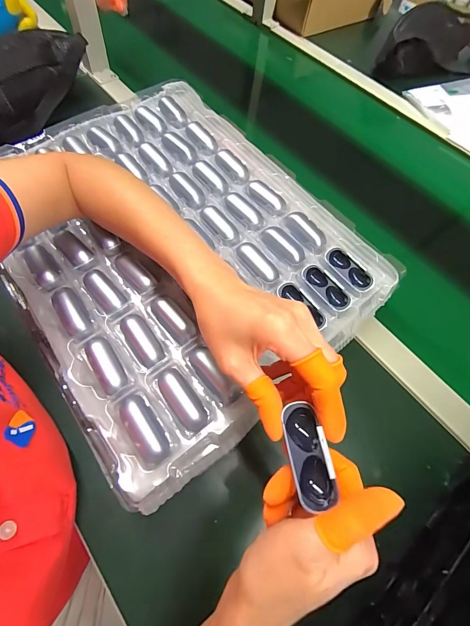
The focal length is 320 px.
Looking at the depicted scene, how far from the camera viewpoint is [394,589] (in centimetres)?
26.6

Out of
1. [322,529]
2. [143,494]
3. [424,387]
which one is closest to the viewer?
[322,529]

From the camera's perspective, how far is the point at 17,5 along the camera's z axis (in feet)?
1.675

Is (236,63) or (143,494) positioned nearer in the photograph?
(143,494)

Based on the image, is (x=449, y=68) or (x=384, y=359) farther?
(x=449, y=68)

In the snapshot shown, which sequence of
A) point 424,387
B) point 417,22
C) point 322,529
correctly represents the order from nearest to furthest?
point 322,529, point 424,387, point 417,22

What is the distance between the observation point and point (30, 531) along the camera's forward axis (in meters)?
0.242

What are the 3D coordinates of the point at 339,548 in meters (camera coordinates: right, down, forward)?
(0.051, 0.117, 0.169)

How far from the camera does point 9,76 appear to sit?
0.460 m

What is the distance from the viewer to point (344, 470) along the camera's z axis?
0.202 m

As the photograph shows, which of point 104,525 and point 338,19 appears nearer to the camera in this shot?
point 104,525

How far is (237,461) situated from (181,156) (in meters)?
0.375

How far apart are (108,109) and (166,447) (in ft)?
1.474

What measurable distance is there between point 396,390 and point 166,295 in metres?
0.284

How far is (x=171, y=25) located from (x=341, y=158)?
0.575 m

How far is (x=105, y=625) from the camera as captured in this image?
39.4cm

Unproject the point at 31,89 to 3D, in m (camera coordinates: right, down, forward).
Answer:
(-0.323, -0.355, 0.473)

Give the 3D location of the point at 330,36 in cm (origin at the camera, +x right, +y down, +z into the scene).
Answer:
(23.5, -69.3, 77.2)

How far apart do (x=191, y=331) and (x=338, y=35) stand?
2.979 ft

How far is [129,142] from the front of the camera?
0.408m

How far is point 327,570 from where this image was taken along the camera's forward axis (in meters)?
0.171

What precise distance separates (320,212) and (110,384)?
0.989ft

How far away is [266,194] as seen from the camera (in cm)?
39.5
